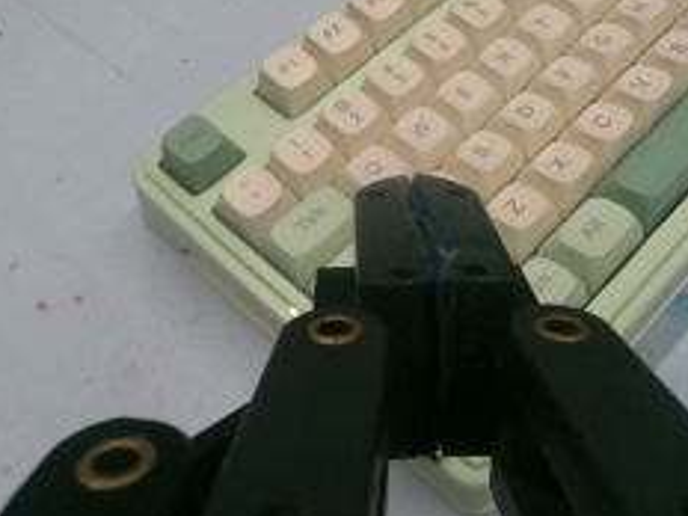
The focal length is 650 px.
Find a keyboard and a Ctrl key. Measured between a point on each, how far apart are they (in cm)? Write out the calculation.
Keyboard: pixel (597, 66), depth: about 19.1 cm
Ctrl key: pixel (200, 158), depth: about 18.2 cm
Gap across the image: about 11.9 cm
Depth gap = 19.1 - 18.2 = 0.9 cm
Distance = sqrt(gap across the image^2 + depth gap^2) = sqrt(11.9^2 + 0.9^2) = 11.9 cm
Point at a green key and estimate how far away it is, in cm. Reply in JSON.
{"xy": [656, 173], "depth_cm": 16.6}
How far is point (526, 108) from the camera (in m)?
0.18
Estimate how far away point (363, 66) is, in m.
0.20
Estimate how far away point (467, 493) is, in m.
0.14
